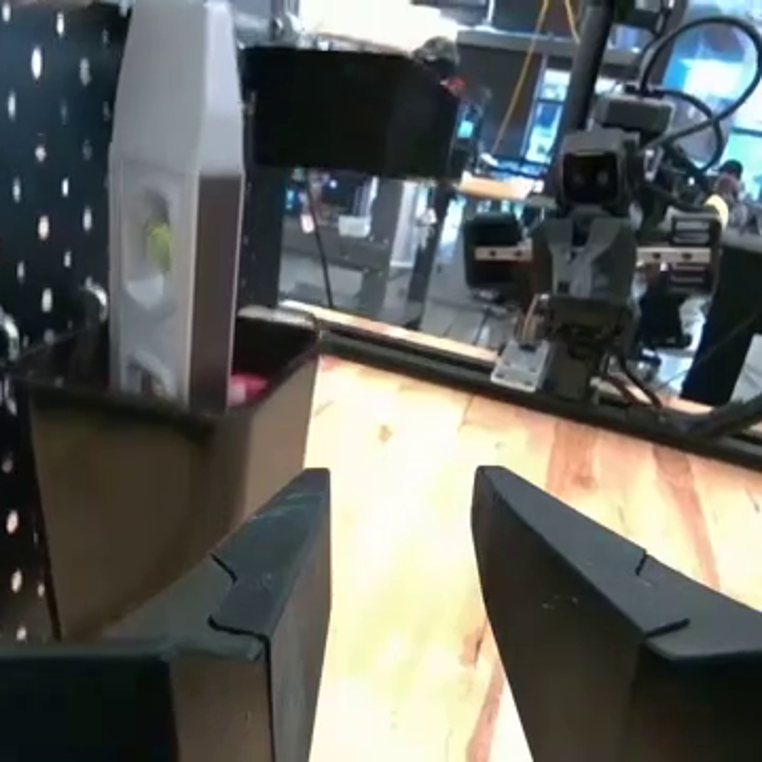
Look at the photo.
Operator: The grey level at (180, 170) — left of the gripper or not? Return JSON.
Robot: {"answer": true}
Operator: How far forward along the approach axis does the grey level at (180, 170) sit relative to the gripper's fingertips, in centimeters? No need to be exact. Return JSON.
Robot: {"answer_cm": 8}
